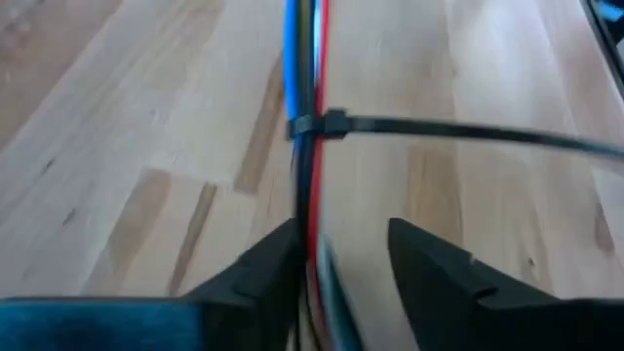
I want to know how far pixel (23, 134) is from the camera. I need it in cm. 11.3
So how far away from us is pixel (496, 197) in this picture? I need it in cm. 15.9
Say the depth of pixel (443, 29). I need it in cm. 21.2
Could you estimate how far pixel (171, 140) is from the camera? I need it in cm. 12.7
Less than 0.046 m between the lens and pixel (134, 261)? no
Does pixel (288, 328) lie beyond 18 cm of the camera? no
